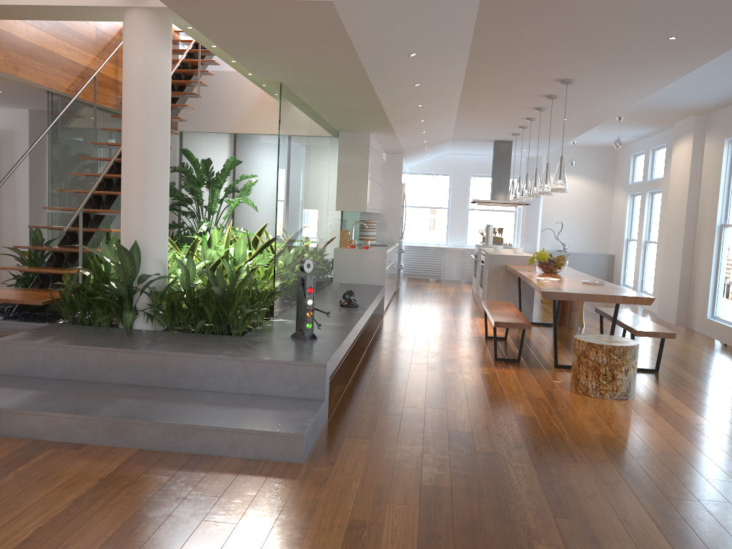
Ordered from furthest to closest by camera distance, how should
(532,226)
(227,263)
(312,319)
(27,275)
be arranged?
(532,226) > (27,275) > (227,263) > (312,319)

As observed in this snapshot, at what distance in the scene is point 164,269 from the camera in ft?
15.0

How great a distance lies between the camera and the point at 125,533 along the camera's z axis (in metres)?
2.42

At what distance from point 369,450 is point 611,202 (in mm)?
10037

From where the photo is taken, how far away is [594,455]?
3471mm

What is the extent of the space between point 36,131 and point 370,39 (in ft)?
19.4

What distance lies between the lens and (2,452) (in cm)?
313

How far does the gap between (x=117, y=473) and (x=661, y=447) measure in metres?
2.94

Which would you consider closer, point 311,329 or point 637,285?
point 311,329

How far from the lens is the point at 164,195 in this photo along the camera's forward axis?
4520mm

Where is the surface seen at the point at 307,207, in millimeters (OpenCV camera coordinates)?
(-583, -661, 6266)

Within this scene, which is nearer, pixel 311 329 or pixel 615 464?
pixel 615 464

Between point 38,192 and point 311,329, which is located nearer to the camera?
point 311,329

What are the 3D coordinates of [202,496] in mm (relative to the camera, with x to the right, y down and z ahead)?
(-711, 966, 2759)

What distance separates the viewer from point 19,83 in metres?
5.74

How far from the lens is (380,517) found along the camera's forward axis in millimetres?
2641

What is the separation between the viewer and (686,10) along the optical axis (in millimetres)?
3689

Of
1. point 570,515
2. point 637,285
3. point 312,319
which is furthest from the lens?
point 637,285

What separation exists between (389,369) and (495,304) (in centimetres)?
191

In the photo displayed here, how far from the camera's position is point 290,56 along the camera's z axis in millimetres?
4173

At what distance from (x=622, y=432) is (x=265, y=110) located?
636 cm

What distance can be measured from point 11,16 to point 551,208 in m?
9.69

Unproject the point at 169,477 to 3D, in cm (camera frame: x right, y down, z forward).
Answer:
(-91, 94, 293)
